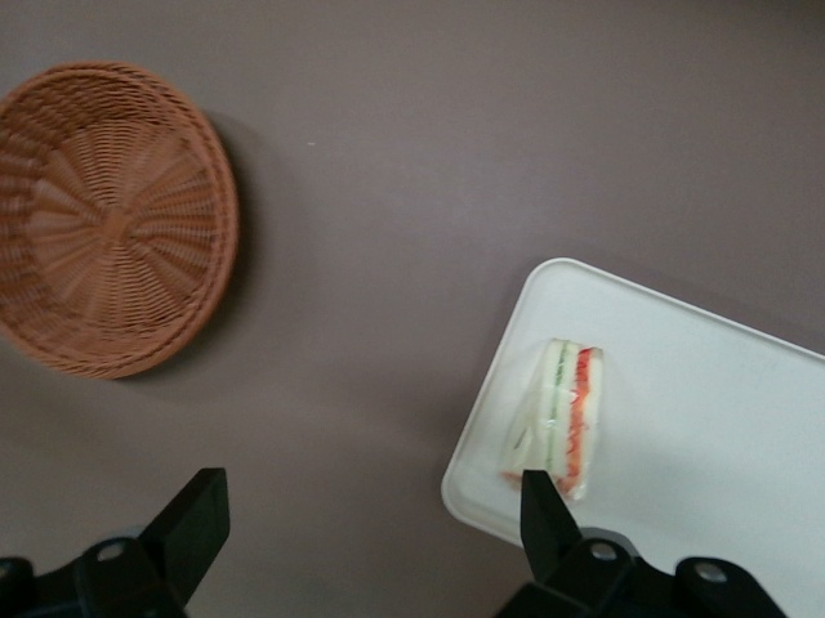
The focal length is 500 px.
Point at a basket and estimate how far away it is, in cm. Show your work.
Location: (119, 202)
Edges: (118, 63), (118, 376)
Span in pixels = 376 - 63 = 313 px
Actual span ≈ 28.5 cm
Depth = focal length * actual span / span in pixels = 500 * 28.5 / 313 = 45.5 cm
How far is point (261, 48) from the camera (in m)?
0.486
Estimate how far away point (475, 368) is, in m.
0.474
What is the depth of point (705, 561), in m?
0.098
